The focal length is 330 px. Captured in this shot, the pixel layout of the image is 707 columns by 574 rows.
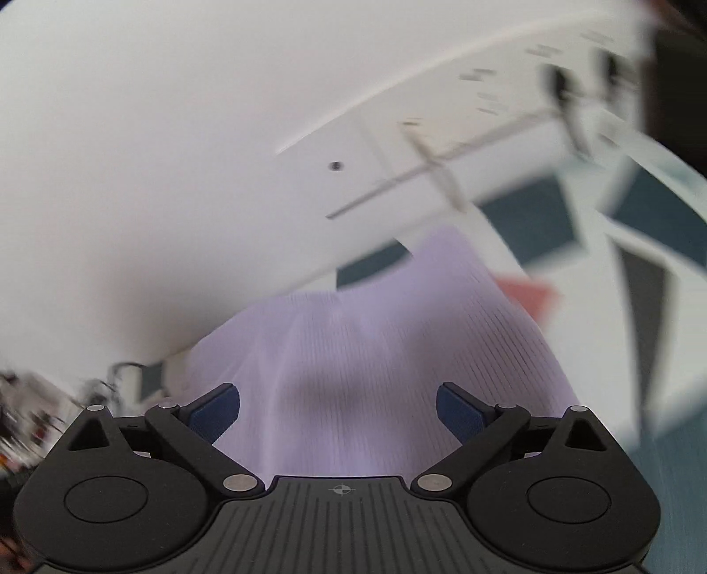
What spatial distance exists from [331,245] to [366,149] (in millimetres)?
126

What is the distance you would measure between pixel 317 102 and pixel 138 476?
321mm

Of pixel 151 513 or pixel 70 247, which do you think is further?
pixel 70 247

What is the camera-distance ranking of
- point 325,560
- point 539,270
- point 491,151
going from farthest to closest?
point 491,151 → point 539,270 → point 325,560

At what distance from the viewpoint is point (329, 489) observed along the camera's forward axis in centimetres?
5.6

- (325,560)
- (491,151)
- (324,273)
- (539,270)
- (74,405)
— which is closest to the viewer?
(325,560)

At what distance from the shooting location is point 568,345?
18.4cm

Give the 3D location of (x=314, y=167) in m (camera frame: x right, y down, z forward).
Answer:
(-0.026, -0.145, 0.321)

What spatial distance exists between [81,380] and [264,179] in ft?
2.319

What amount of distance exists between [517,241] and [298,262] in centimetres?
25.7

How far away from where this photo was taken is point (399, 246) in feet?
1.136

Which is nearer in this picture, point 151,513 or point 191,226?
point 151,513

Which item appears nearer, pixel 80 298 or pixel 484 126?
pixel 484 126

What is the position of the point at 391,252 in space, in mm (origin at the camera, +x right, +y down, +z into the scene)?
(55, -59, 349)

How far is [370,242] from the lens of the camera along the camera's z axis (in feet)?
1.252

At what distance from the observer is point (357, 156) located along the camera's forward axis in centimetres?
31.3

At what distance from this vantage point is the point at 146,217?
0.349 metres

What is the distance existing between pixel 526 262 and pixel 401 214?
16.2 centimetres

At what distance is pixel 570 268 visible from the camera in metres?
0.213

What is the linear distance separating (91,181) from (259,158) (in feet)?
0.734

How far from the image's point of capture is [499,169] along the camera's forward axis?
0.317 metres

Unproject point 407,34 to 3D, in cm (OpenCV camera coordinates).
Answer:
(6.2, -25.1, 22.2)

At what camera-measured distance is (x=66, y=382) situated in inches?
24.92
